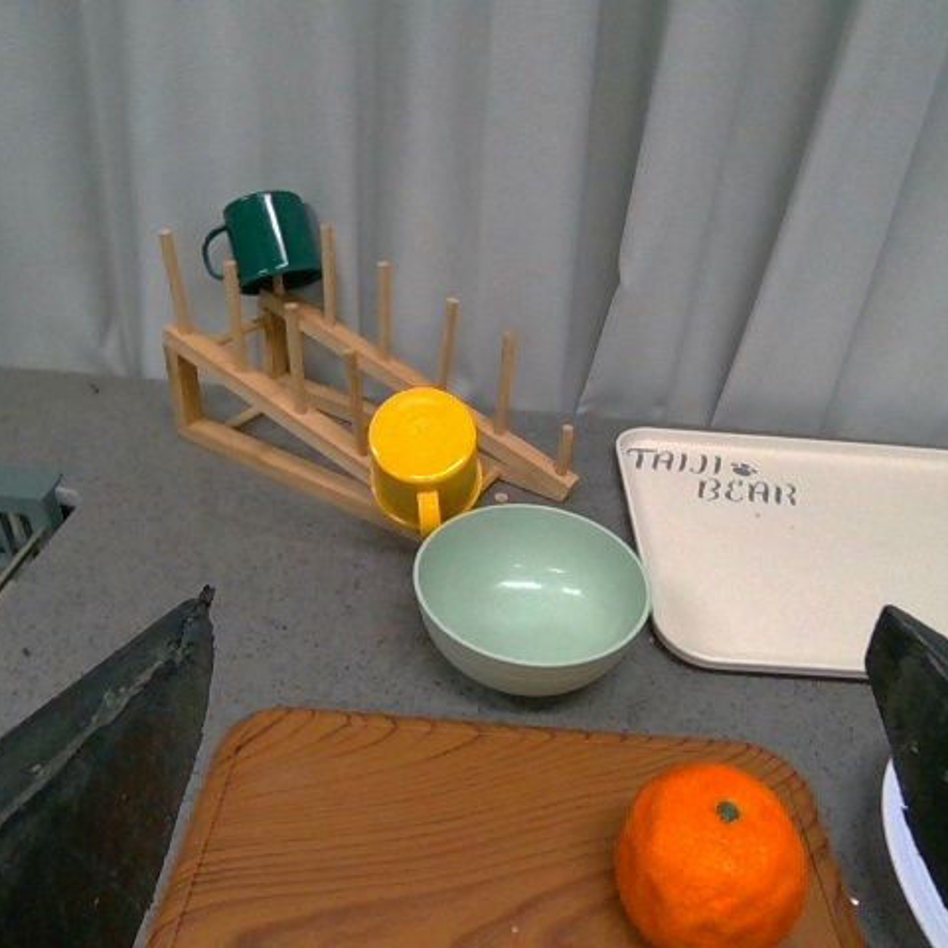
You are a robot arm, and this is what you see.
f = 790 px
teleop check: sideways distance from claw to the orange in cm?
Right by 8.5 centimeters

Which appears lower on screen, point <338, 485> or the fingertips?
The fingertips

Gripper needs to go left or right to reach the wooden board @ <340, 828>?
Left

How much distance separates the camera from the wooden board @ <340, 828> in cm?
Approx. 36.9 centimeters

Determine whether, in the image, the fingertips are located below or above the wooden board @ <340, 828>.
Above

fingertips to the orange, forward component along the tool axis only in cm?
Approx. 11.0 centimeters

